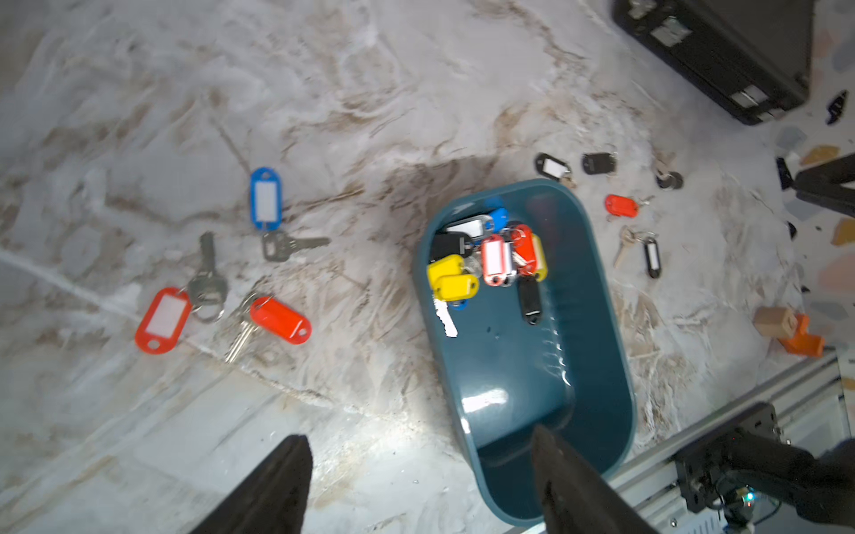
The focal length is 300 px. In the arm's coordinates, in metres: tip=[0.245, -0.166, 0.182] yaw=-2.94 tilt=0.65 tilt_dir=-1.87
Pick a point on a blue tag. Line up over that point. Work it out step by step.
Blue tag: pixel (265, 198)
Where the gripper would land: (355, 359)
Gap right in the image: about -0.072 m
Gap up in the image: about 0.121 m
Image right, in the arm's axes = (cos(yaw), sin(yaw)) = (cos(-2.94), sin(-2.94)) = (-0.980, -0.200)
Image up, in the arm's axes = (-sin(yaw), cos(yaw)) = (0.200, -0.980)
Move = gap right * image right + gap up * image up = -0.072 * (-0.980, -0.200) + 0.121 * (0.200, -0.980) = (0.095, -0.104) m
New position = tip + move = (0.245, -0.166) + (0.095, -0.104) = (0.340, -0.270) m
Distance to move = sqrt(0.095^2 + (-0.104)^2) = 0.141 m
Lined up to begin with (within 0.02 m)? 0.141 >= 0.02, so no
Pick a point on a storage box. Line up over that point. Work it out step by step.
Storage box: pixel (504, 364)
Where the gripper would land: (355, 359)
Gap right in the image: about 0.145 m
Gap up in the image: about -0.013 m
Image right, in the arm's axes = (cos(yaw), sin(yaw)) = (cos(-2.94), sin(-2.94)) = (-0.980, -0.200)
Image up, in the arm's axes = (-sin(yaw), cos(yaw)) = (0.200, -0.980)
Move = gap right * image right + gap up * image up = 0.145 * (-0.980, -0.200) + (-0.013) * (0.200, -0.980) = (-0.145, -0.016) m
New position = tip + move = (0.245, -0.166) + (-0.145, -0.016) = (0.100, -0.182) m
Distance to move = sqrt((-0.145)^2 + (-0.016)^2) = 0.146 m
Lined up to begin with (within 0.02 m)? 0.146 >= 0.02, so no
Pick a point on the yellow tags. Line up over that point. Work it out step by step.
Yellow tags: pixel (450, 279)
Where the gripper would land: (355, 359)
Gap right in the image: about 0.079 m
Gap up in the image: about 0.063 m
Image right, in the arm's axes = (cos(yaw), sin(yaw)) = (cos(-2.94), sin(-2.94)) = (-0.980, -0.200)
Image up, in the arm's axes = (-sin(yaw), cos(yaw)) = (0.200, -0.980)
Move = gap right * image right + gap up * image up = 0.079 * (-0.980, -0.200) + 0.063 * (0.200, -0.980) = (-0.065, -0.078) m
New position = tip + move = (0.245, -0.166) + (-0.065, -0.078) = (0.180, -0.244) m
Distance to move = sqrt((-0.065)^2 + (-0.078)^2) = 0.102 m
Lined up to begin with (within 0.02 m)? 0.102 >= 0.02, so no
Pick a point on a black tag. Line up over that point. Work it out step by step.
Black tag: pixel (529, 300)
Where the gripper would land: (355, 359)
Gap right in the image: about 0.172 m
Gap up in the image: about 0.047 m
Image right, in the arm's axes = (cos(yaw), sin(yaw)) = (cos(-2.94), sin(-2.94)) = (-0.980, -0.200)
Image up, in the arm's axes = (-sin(yaw), cos(yaw)) = (0.200, -0.980)
Move = gap right * image right + gap up * image up = 0.172 * (-0.980, -0.200) + 0.047 * (0.200, -0.980) = (-0.159, -0.080) m
New position = tip + move = (0.245, -0.166) + (-0.159, -0.080) = (0.086, -0.246) m
Distance to move = sqrt((-0.159)^2 + (-0.080)^2) = 0.178 m
Lined up to begin with (within 0.02 m)? 0.178 >= 0.02, so no
